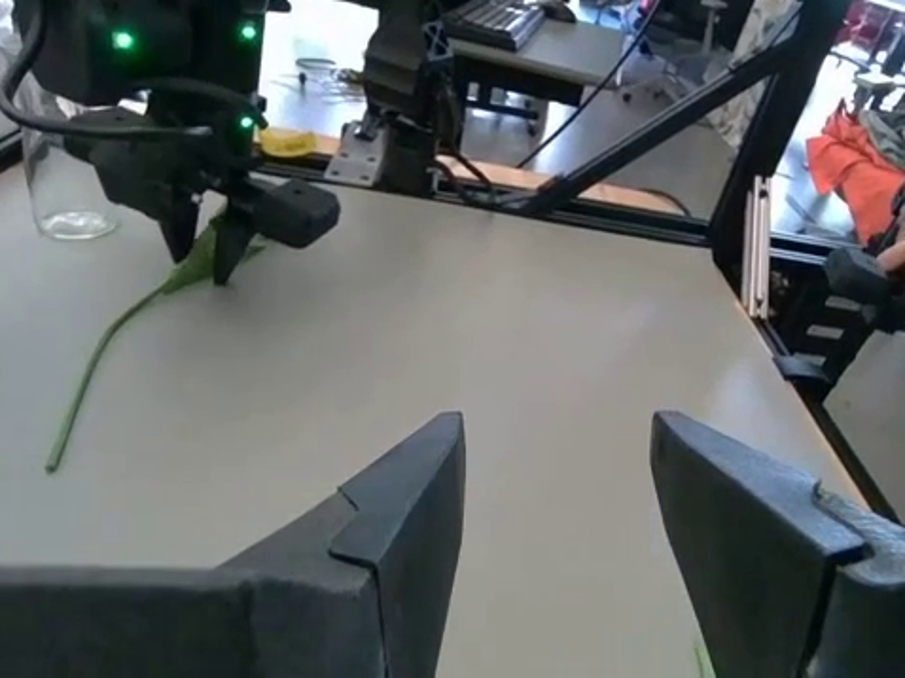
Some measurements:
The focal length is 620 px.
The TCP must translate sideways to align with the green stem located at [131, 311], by 0.28 m to the left.
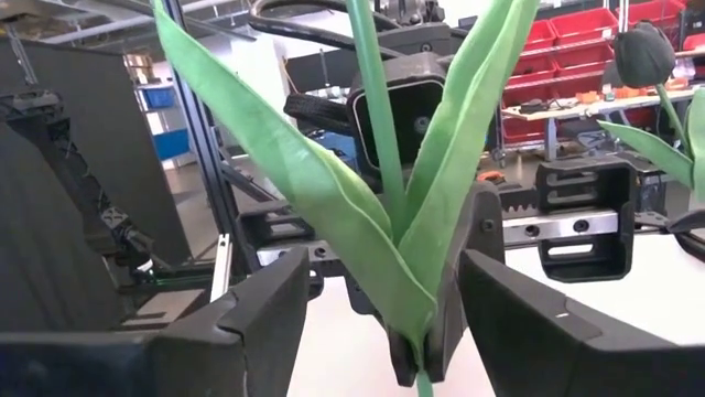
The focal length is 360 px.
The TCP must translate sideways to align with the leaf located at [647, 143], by 0.21 m to the right.
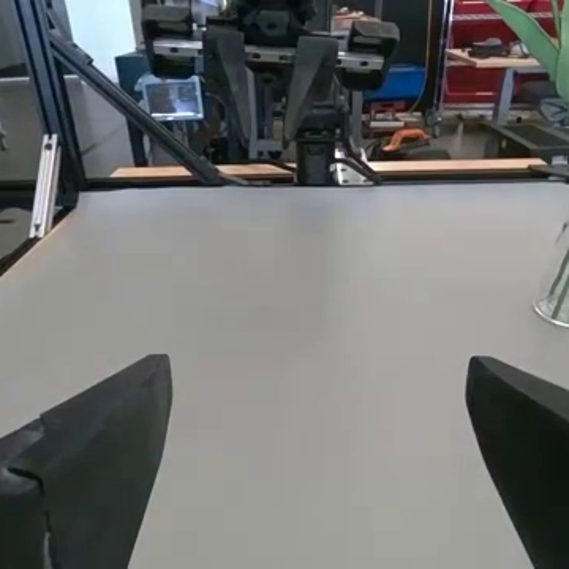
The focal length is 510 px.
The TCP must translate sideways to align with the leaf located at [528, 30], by 0.17 m to the right.
